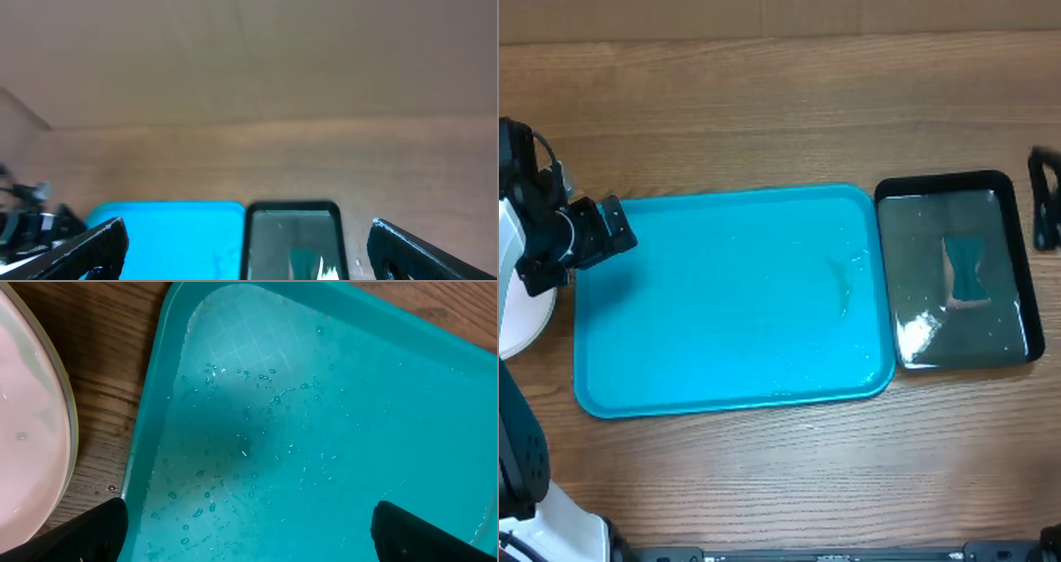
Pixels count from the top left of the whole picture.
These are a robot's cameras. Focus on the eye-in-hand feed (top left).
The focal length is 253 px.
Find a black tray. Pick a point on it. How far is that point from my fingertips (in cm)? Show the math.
Where the fingertips would meet: at (245, 231), depth ~ 9.5 cm
Black tray: at (248, 245), depth ~ 51.1 cm
Forward = object depth - fingertip depth = 51.1 - 9.5 = 41.6 cm
Right of the fingertips ~ 0.5 cm
Down from the fingertips ~ 18.2 cm
Total distance = sqrt(forward**2 + right**2 + down**2) = sqrt(41.6**2 + 0.5**2 + 18.2**2) = 45.4 cm
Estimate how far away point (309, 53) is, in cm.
55.3
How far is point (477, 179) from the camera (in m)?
0.50
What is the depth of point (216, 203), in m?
0.58
